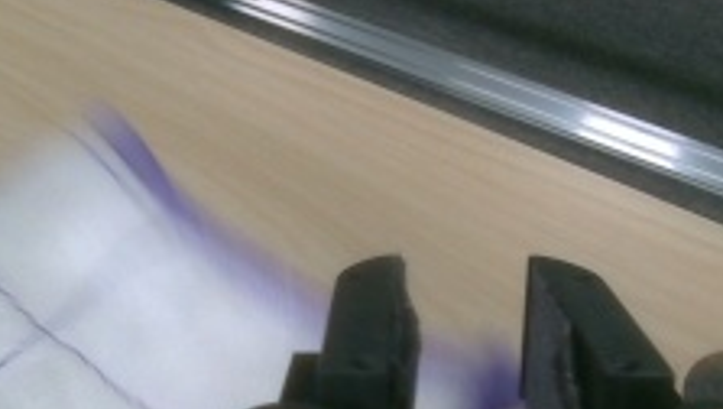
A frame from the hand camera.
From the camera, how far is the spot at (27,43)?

Close to 17.2 inches.

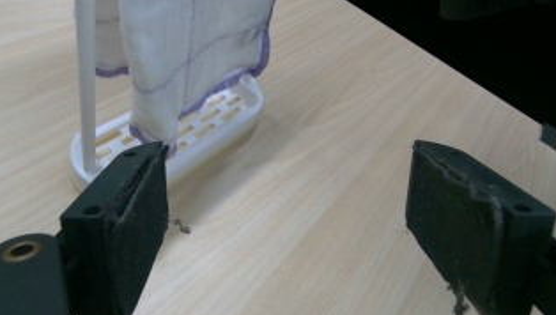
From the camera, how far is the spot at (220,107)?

Close to 12.7 inches.

